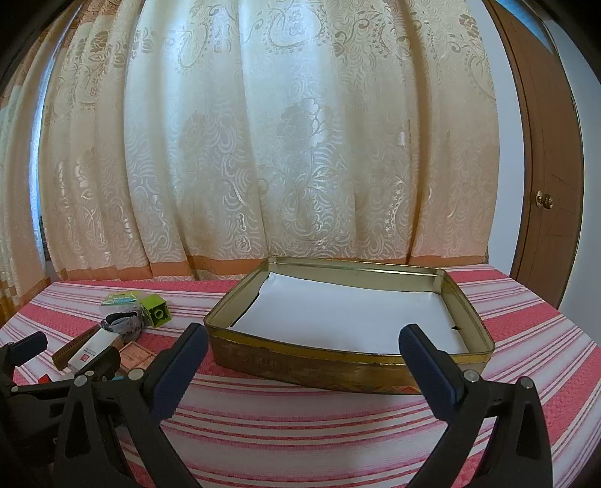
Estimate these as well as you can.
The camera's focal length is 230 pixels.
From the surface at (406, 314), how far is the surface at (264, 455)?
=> It's about 24.7 centimeters.
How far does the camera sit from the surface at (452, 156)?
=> Estimated at 34.0 centimeters.
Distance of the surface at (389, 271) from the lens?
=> Its depth is about 34.2 centimeters.
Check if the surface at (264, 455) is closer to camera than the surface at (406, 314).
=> yes
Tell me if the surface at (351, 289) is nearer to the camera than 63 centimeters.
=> yes
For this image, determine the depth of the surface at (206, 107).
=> Roughly 28.7 centimeters.
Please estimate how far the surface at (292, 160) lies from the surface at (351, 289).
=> 22.6 centimeters
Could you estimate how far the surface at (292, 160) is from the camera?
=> Approximately 34.6 centimeters.
